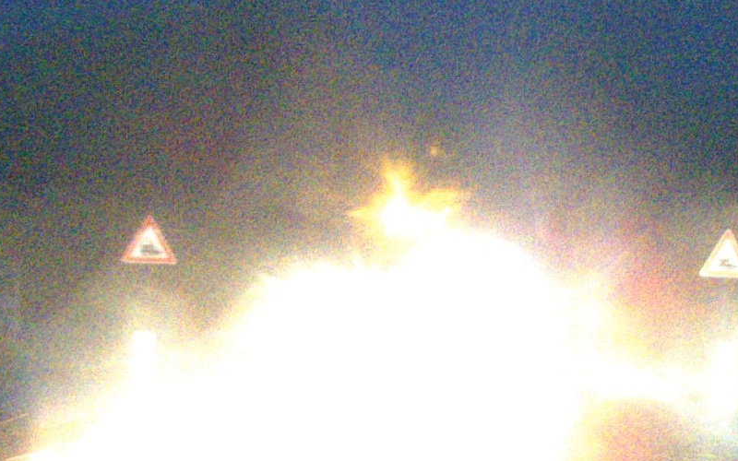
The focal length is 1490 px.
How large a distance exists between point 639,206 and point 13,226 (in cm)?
997

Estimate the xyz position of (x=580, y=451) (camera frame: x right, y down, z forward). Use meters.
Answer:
(3.45, 3.45, 24.13)

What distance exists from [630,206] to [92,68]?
8.83m

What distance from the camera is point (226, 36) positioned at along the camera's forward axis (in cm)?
2486

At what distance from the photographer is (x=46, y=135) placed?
2471 centimetres

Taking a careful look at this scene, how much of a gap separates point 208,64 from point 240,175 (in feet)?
5.83

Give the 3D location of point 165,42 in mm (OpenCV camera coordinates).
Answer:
(-3214, -2842, 24801)

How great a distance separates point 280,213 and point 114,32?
3737 millimetres

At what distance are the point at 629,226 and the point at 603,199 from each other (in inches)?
23.9

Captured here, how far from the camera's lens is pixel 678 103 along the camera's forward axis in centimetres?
2407

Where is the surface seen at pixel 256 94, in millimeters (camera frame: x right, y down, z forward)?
(-1799, -2105, 24977)

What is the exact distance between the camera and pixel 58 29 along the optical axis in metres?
24.6

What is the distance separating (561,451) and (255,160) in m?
6.74

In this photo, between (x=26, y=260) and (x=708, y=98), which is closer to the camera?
(x=708, y=98)

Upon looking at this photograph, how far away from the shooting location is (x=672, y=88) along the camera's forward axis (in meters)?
24.0

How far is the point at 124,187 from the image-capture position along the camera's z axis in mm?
24798

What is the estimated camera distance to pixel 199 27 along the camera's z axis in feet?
81.3

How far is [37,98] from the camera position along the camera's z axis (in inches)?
969

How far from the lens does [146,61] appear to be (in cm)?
2484

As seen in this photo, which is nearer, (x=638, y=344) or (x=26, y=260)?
(x=638, y=344)
